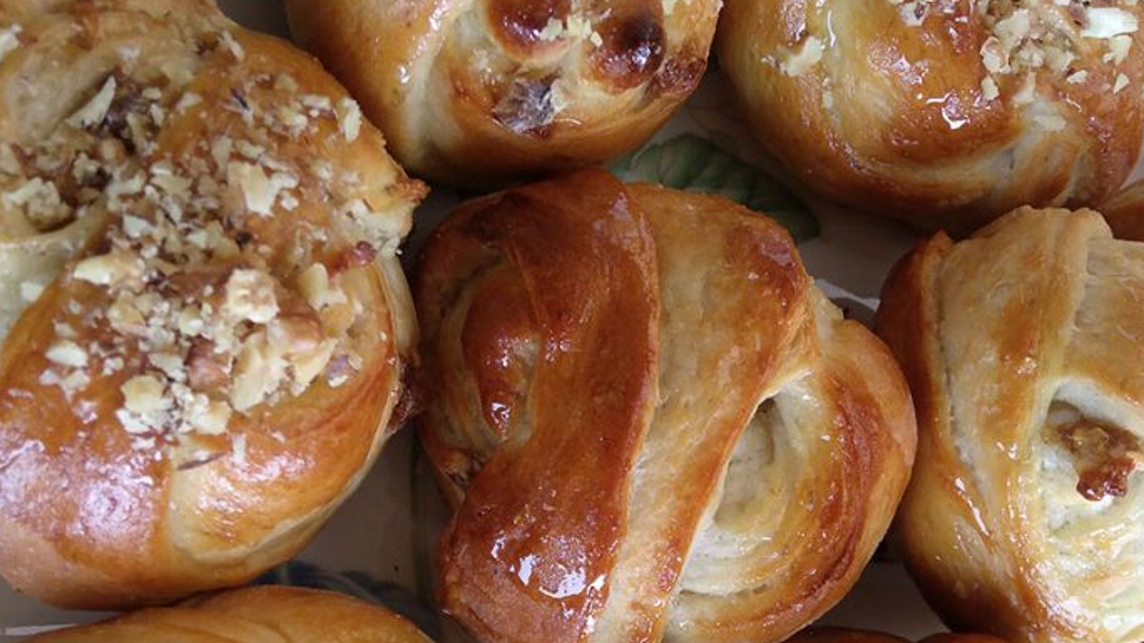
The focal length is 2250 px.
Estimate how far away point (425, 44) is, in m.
0.353
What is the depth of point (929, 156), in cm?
39.3
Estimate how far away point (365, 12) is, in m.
0.352
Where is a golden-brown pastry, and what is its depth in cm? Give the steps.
Location: (648, 431)
Edges: (504, 195), (771, 642)
Apparent span = √((771 - 504)² + (642 - 195)²) = 521 px
Actual span ≈ 8.2 cm
Distance from the camera = focal length · actual span / apparent span = 2250 · 8.2 / 521 = 35.4 cm
